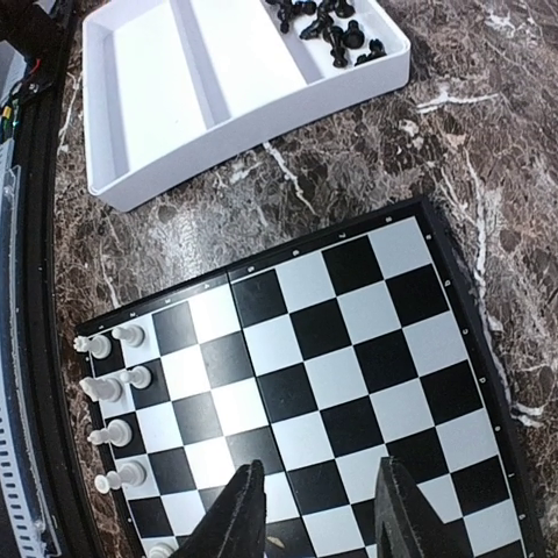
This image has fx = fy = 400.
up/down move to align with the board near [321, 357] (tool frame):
down: 0.058 m
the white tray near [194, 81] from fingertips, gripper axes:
left: 0.108 m, then up: 0.110 m, then forward: 0.282 m
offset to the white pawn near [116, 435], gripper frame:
left: 0.142 m, then down: 0.113 m, then forward: 0.107 m
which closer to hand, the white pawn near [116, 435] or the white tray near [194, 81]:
the white pawn
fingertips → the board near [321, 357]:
0.146 m
